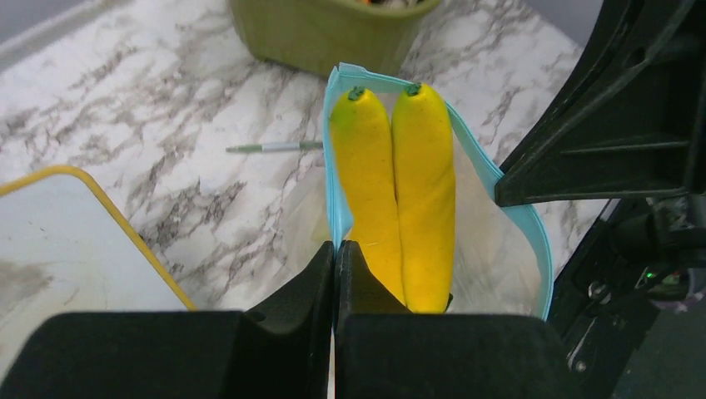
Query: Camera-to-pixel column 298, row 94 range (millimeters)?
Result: approximately 502 millimetres
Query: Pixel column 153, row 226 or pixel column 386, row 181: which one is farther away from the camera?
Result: pixel column 153, row 226
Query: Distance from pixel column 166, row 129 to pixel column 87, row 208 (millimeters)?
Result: approximately 211 millimetres
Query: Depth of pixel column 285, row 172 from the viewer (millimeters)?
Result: approximately 465 millimetres
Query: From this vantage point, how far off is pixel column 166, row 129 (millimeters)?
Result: approximately 461 millimetres
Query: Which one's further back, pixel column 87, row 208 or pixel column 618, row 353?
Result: pixel column 618, row 353
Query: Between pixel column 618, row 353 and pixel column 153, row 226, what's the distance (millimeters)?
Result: approximately 590 millimetres
